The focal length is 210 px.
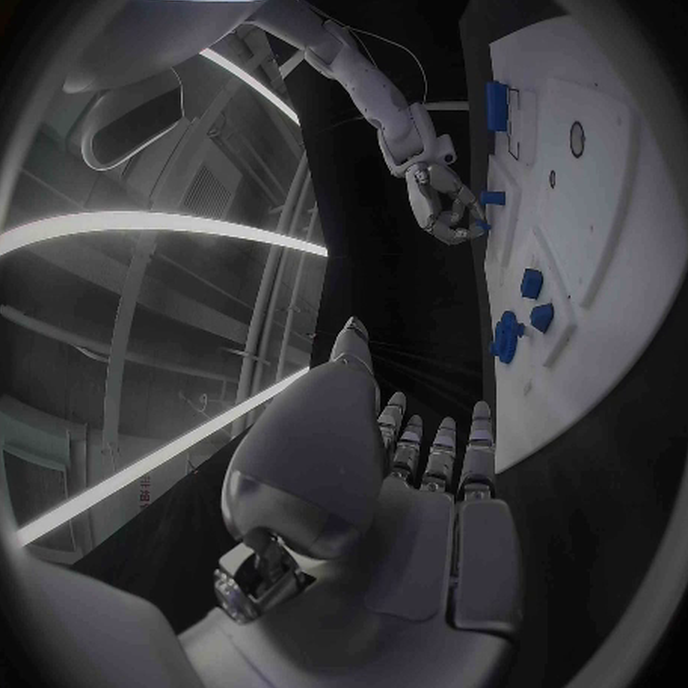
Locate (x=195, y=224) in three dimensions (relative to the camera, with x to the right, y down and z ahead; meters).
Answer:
(-1.111, -0.725, 1.204)

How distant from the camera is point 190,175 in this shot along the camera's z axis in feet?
5.619

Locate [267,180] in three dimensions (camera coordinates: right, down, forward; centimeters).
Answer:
(-115.5, -199.5, 262.8)

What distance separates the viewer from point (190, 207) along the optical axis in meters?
1.808

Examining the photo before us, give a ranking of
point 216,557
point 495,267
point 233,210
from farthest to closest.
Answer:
point 233,210 → point 216,557 → point 495,267

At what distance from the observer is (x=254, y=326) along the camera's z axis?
232.9cm

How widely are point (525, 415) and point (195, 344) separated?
2.672m

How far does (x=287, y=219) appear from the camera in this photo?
2461 mm

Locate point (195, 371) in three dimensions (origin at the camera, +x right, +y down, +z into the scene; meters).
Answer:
(-1.763, 0.255, 2.052)

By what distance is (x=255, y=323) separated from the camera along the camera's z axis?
2.338m

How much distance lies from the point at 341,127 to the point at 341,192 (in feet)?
1.336

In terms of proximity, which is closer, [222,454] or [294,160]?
[222,454]

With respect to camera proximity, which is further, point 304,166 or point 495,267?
point 304,166

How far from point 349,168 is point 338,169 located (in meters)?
0.090

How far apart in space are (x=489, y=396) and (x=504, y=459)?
143mm

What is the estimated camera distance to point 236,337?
2.426 metres

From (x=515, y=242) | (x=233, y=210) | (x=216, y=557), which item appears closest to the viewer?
(x=515, y=242)

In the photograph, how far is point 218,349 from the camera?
90.00 inches

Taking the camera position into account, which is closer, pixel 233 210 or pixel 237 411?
pixel 237 411

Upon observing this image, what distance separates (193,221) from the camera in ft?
3.871

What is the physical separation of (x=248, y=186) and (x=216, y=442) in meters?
2.820

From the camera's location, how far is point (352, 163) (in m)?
1.264

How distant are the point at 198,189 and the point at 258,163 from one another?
1.023 meters
